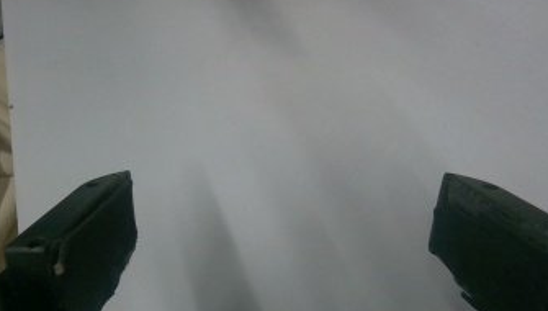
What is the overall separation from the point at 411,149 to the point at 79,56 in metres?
0.186

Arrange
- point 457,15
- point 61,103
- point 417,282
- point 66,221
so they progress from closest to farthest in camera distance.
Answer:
1. point 66,221
2. point 417,282
3. point 61,103
4. point 457,15

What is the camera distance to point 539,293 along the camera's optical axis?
66mm

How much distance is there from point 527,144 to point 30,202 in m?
0.221

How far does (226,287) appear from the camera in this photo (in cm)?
13.2

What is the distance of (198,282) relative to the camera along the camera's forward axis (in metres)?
0.133

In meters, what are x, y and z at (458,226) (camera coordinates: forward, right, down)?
(0.085, 0.043, 0.017)

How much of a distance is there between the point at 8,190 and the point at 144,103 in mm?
117

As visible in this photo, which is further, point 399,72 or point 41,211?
point 399,72

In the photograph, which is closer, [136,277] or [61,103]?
[136,277]

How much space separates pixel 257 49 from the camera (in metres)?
0.198

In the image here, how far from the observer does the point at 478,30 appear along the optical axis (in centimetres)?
20.0

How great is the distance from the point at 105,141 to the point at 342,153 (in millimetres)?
113

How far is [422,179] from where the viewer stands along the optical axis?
154 millimetres

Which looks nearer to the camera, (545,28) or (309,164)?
(309,164)

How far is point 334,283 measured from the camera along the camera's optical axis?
0.132 m

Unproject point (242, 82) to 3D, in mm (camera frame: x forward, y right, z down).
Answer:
(185, -16, -38)

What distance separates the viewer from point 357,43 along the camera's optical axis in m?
0.198

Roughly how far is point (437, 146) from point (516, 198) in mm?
87

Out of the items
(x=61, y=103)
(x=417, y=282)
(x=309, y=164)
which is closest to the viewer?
(x=417, y=282)

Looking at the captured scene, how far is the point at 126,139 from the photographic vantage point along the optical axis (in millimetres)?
169

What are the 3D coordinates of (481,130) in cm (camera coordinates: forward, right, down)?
(16.6, 9.2, -1.1)

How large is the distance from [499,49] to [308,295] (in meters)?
0.159
